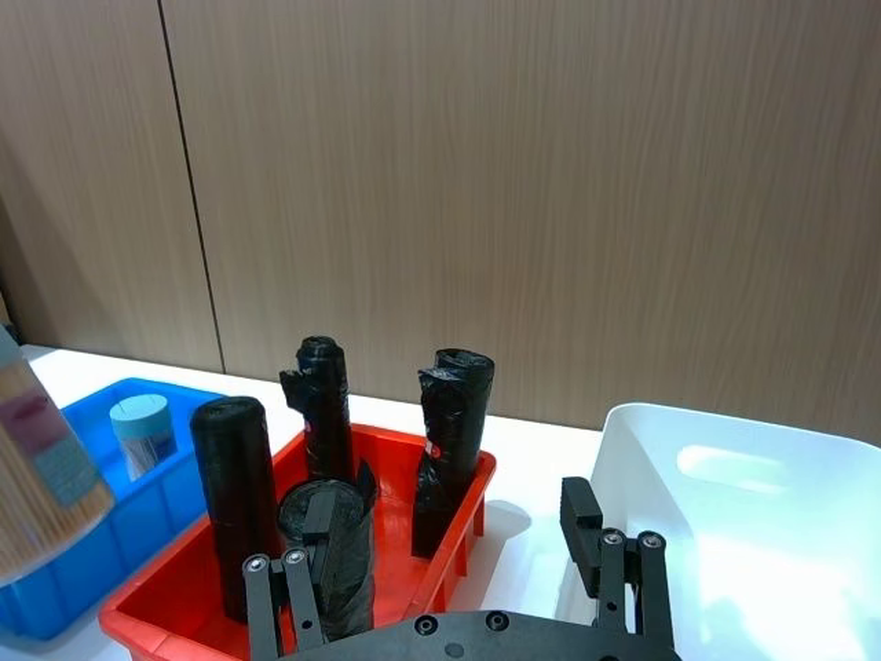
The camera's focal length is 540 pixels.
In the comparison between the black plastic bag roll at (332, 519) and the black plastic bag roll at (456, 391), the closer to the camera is the black plastic bag roll at (332, 519).
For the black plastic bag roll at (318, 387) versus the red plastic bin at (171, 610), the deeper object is the black plastic bag roll.
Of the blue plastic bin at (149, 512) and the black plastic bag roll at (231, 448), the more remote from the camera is the blue plastic bin.
